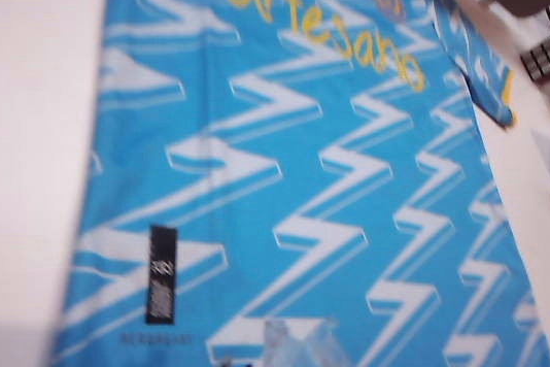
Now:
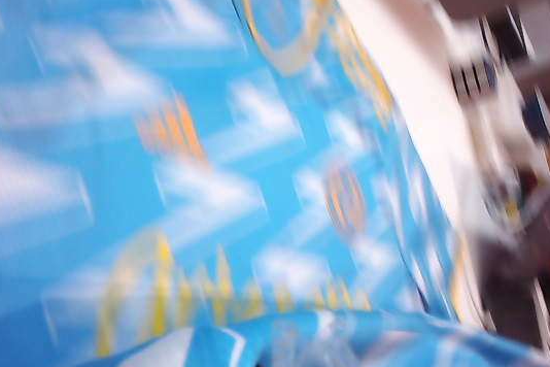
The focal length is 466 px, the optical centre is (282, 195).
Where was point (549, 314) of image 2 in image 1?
out of view
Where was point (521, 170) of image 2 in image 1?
out of view
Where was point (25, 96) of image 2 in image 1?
[154, 89]
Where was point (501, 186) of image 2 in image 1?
out of view
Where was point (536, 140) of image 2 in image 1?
out of view
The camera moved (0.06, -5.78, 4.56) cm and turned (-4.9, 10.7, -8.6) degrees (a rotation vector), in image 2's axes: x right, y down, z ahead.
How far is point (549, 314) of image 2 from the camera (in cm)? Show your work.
In image 1: out of view, so can't triangulate
Estimated depth ≈ 96.8 cm
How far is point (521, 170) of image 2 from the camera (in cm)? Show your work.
In image 1: out of view, so can't triangulate
Estimated depth ≈ 88.4 cm
